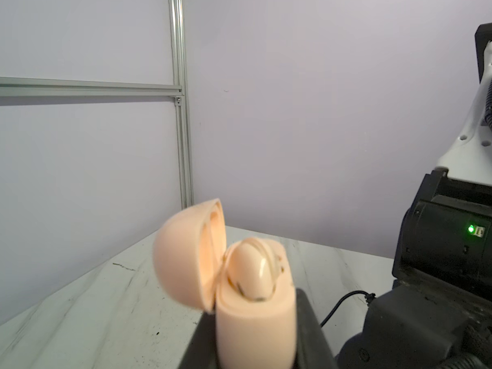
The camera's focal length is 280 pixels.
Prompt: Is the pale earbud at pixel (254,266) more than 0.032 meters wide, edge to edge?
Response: no

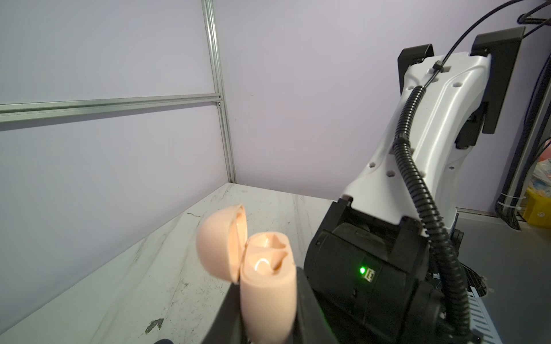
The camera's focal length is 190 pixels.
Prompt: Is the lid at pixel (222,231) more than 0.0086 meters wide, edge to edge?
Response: yes

